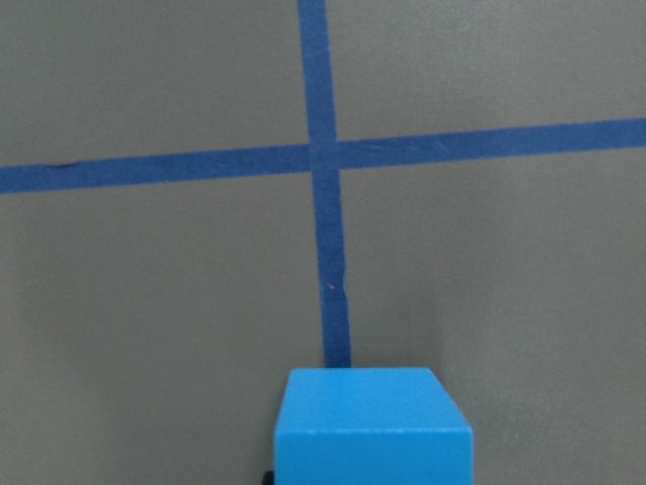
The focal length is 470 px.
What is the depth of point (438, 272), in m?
0.170
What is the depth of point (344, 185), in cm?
17.0
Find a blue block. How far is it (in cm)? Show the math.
Position in the image: (355, 426)
Edge pixels: (277, 426), (469, 426)
Apparent size = 469 − 277 = 192 px
Real size ≈ 4.8 cm
Distance from the camera = focal length × real size ÷ apparent size = 470 × 4.8 ÷ 192 = 11.8 cm
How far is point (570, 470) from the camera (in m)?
0.172
